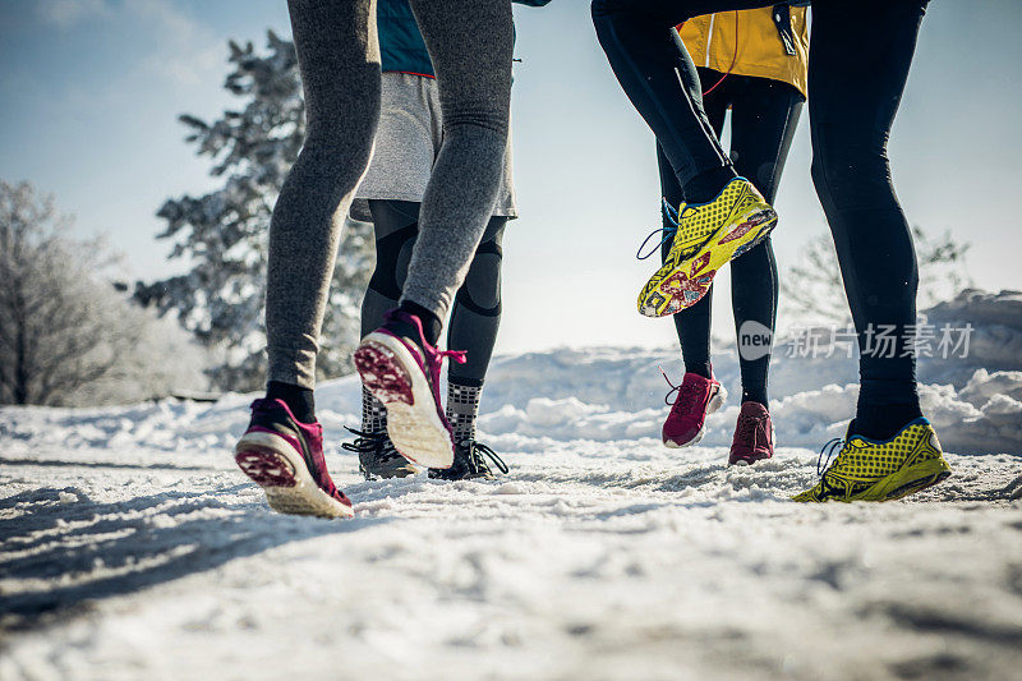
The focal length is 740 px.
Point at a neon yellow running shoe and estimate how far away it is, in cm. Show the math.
Pixel: (882, 466)
Edge pixels: (792, 497), (939, 450)
Span in pixels = √((939 − 792)² + (497 − 450)²) = 154 px
Actual span ≈ 24.3 cm
Distance from the camera = focal length × actual span ÷ span in pixels = 740 × 24.3 ÷ 154 = 116.8 cm
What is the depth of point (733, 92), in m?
1.867
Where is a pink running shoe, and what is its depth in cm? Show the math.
Pixel: (409, 387)
Edge pixels: (386, 314), (434, 466)
Span in pixels = √((434 − 386)² + (466 − 314)²) = 159 px
Actual span ≈ 21.9 cm
Distance from the camera = focal length × actual span ÷ span in pixels = 740 × 21.9 ÷ 159 = 101.9 cm
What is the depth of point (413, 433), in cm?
103.7
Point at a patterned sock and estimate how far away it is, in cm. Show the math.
Pixel: (463, 409)
Edge pixels: (461, 383), (464, 440)
Span in pixels = √((464 − 461)² + (440 − 383)²) = 57 px
Actual span ≈ 12.9 cm
Distance from the camera = focal length × actual span ÷ span in pixels = 740 × 12.9 ÷ 57 = 167.5 cm
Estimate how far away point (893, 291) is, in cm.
122.2
